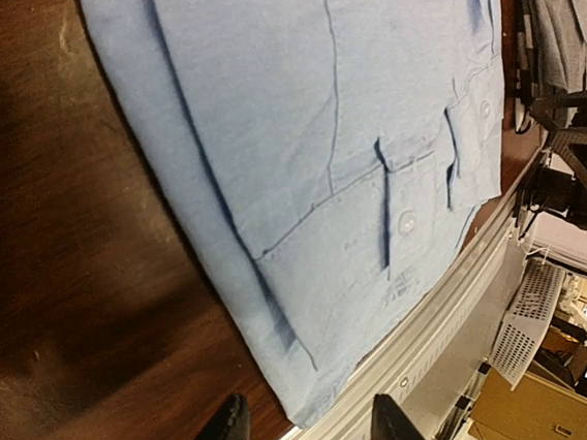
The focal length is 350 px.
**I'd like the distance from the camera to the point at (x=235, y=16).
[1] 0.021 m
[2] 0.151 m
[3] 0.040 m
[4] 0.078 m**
[4]

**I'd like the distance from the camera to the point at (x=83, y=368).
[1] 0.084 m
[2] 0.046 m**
[1]

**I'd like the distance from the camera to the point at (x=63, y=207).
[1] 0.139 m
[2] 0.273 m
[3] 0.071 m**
[3]

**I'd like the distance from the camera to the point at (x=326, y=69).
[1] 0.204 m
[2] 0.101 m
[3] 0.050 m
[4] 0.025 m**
[2]

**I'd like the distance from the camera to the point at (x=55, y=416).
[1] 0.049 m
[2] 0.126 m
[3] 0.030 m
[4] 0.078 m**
[4]

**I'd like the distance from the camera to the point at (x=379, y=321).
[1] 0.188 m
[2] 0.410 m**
[1]

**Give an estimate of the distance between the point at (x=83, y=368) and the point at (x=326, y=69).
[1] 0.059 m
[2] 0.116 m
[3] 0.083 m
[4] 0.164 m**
[2]

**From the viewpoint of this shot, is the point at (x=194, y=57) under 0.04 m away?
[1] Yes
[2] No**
[2]

